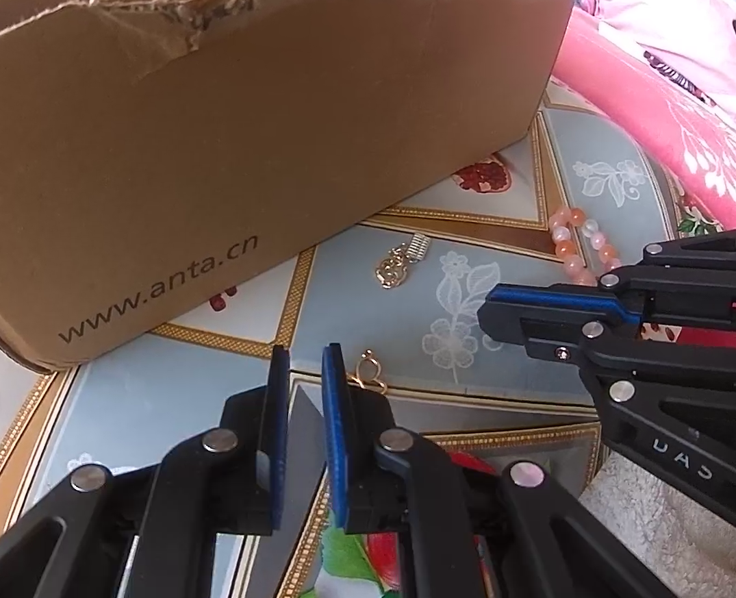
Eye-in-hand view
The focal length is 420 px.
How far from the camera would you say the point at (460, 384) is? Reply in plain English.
Relative to the camera, the point at (460, 384) sits at a depth of 13.4 cm.

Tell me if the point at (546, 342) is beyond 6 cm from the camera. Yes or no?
yes

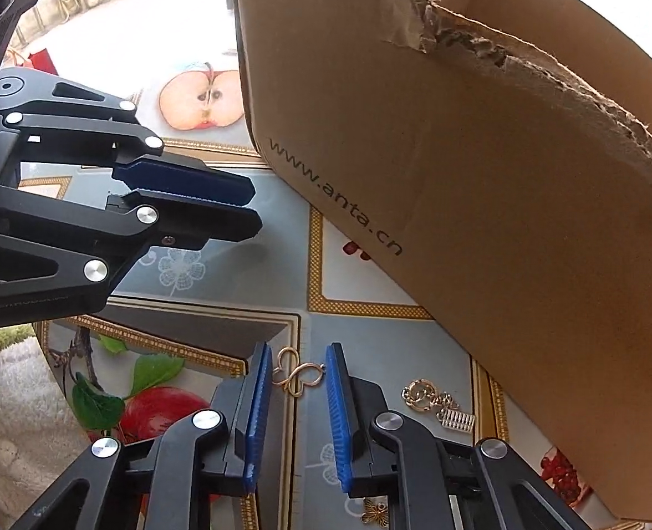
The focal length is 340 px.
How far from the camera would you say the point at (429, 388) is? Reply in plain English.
Relative to the camera, the point at (429, 388) sits at a depth of 11.3 cm.

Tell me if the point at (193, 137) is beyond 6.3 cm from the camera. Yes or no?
yes

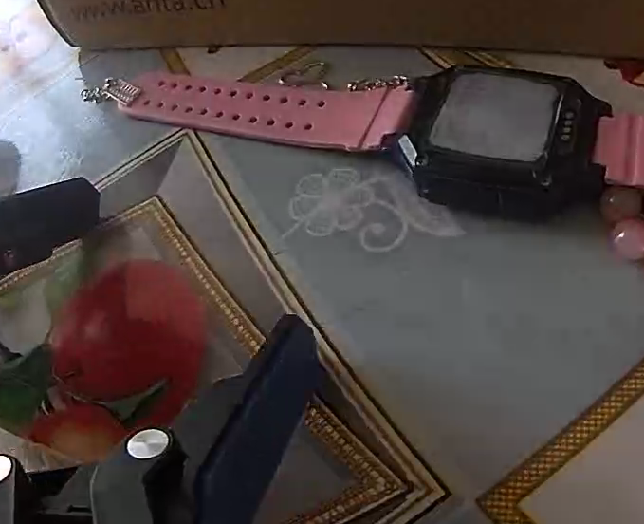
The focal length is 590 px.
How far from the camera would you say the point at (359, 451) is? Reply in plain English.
Relative to the camera, the point at (359, 451) sits at a depth of 11.6 cm.

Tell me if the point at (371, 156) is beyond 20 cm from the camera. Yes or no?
no

